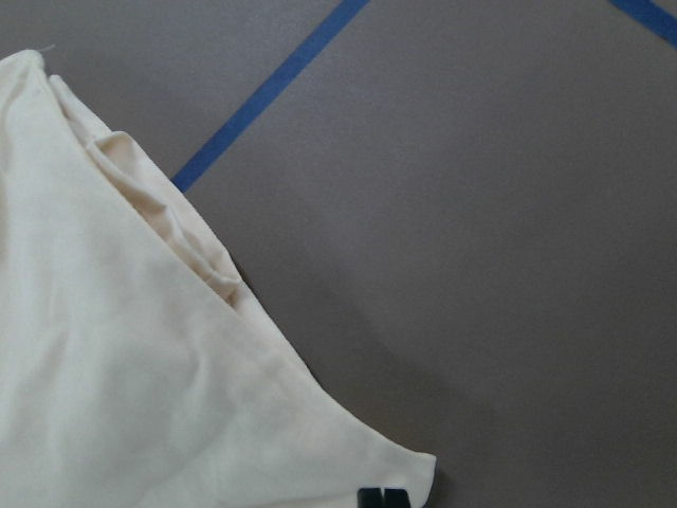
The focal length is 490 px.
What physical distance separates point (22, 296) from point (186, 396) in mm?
96

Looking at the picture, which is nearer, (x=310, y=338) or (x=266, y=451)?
(x=266, y=451)

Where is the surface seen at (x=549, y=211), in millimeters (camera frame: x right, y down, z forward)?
(82, -16, 192)

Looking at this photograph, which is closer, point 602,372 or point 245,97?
point 602,372

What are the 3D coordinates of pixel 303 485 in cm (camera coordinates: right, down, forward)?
(-1.3, 8.4, 17.7)

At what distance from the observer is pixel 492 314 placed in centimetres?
19.1

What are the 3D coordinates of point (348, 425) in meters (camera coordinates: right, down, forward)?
(0.003, 0.063, 0.176)

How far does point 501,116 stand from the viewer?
20.3 cm

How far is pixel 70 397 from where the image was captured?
0.630 feet

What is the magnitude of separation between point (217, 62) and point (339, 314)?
0.446 feet

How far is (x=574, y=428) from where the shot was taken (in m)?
0.178

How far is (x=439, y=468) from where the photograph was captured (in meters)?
0.185

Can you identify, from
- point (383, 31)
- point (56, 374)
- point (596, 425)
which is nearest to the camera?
point (596, 425)

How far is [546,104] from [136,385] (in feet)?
0.641

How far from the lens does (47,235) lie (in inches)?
8.19

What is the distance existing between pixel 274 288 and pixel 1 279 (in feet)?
0.417

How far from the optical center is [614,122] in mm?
193

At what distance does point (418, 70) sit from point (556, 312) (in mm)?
117

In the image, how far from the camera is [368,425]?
193mm

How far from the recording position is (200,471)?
7.34 inches

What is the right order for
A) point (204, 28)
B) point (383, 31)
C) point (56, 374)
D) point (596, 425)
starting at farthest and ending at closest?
1. point (204, 28)
2. point (383, 31)
3. point (56, 374)
4. point (596, 425)

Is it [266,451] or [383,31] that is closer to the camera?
[266,451]

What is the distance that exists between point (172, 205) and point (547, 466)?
181mm
